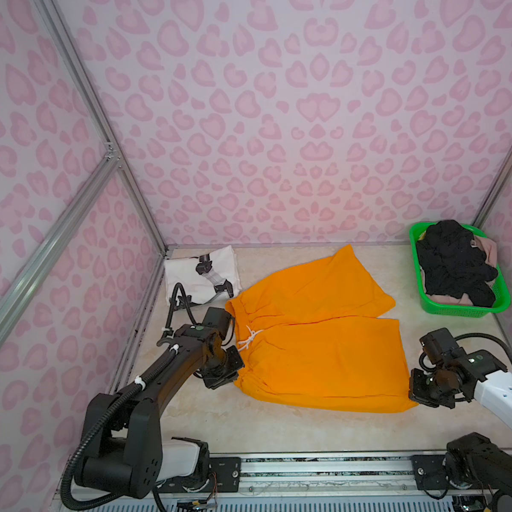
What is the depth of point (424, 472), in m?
0.744
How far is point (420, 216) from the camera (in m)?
1.177
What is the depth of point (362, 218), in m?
1.180
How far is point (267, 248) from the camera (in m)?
1.232
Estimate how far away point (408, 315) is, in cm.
103.7
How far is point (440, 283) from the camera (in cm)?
102.0
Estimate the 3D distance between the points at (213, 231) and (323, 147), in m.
0.517
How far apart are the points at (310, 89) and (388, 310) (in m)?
0.690
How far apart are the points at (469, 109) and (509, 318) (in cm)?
65.7
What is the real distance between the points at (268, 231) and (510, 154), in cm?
82.5
